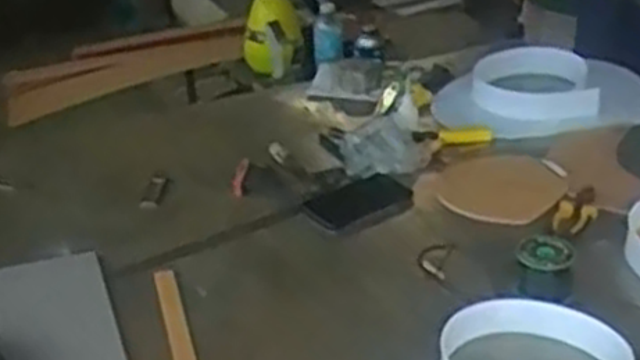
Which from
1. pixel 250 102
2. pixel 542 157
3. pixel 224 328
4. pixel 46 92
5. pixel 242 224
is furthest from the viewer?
pixel 46 92

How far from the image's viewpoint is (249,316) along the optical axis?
1.31m

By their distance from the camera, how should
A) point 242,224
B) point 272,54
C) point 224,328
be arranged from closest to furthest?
point 224,328
point 242,224
point 272,54

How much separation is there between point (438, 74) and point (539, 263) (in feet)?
1.94

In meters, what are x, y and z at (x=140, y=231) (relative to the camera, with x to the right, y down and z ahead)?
(-0.258, 0.074, 1.448)

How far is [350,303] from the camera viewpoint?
131.5 cm

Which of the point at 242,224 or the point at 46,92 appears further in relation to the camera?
the point at 46,92

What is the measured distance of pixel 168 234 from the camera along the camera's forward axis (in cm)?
143.5

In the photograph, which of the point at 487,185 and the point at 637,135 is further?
the point at 637,135

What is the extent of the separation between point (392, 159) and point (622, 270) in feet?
1.28

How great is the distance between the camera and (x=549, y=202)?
4.826ft

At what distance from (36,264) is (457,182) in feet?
2.01

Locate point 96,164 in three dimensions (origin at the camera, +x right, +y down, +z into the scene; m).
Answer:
(-0.371, -0.025, 1.664)

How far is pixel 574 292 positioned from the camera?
1.28m

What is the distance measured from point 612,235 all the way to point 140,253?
0.62 m

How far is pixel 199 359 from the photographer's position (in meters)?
1.22

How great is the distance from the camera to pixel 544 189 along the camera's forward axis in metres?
1.50

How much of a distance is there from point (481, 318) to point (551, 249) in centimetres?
15.6

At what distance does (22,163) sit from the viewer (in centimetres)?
157.3

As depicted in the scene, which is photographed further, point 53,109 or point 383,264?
point 53,109

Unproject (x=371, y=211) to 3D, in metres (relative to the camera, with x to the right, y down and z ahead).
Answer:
(0.072, 0.046, 1.480)

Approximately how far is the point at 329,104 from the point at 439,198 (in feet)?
1.28

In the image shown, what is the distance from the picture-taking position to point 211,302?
1.33 meters
